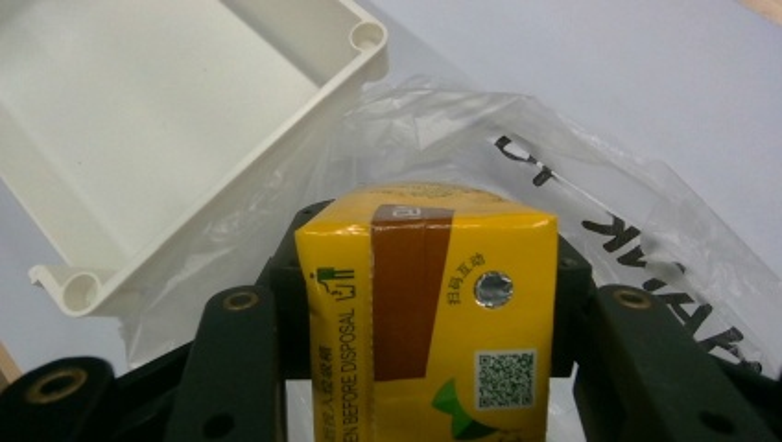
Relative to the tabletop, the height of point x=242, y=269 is 0.055 metres.
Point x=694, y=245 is 0.045 metres above the tabletop.
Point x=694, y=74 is 0.000 metres above the tabletop.
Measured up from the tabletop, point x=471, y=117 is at 0.085 metres.
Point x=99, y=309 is 0.076 metres above the tabletop.
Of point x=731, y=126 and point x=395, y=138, point x=731, y=126 is lower.
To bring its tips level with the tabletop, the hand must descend 0.130 metres.
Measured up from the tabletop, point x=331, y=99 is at 0.073 metres.
